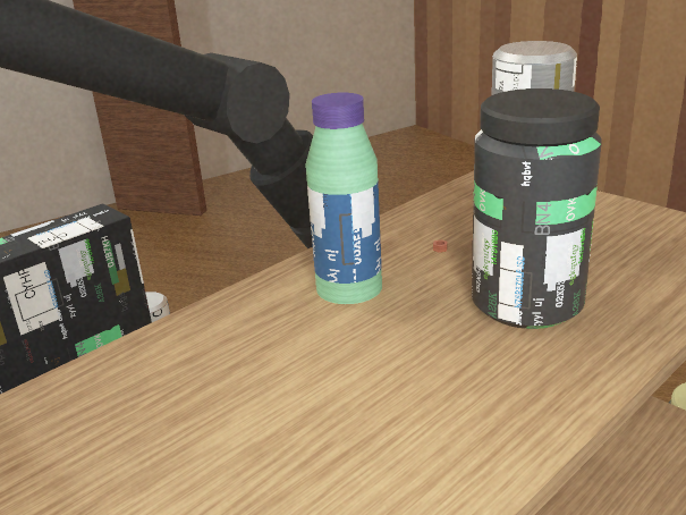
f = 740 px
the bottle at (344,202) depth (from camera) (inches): 17.2
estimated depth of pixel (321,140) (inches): 16.9
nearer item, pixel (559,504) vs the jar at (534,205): jar at (534,205)
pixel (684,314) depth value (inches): 17.1
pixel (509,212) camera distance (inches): 15.6
